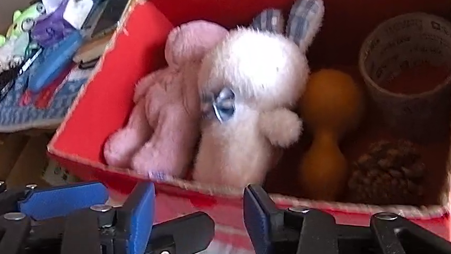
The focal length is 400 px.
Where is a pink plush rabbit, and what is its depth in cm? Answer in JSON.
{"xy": [167, 94], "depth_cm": 32.5}
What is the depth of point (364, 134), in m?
0.286
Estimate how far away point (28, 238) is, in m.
0.081
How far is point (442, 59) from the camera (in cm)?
28.0
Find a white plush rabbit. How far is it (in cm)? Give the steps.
Pixel: (247, 94)
Opposite edges: (198, 77), (300, 96)
Span in pixels = √((300 − 198)² + (96 − 77)²) = 104 px
Actual span ≈ 7.3 cm
Distance = focal length × actual span / span in pixels = 400 × 7.3 / 104 = 28.1 cm
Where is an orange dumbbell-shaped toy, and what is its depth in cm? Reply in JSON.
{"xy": [327, 121], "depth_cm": 27.7}
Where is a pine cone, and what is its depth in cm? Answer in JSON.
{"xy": [385, 169], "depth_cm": 22.2}
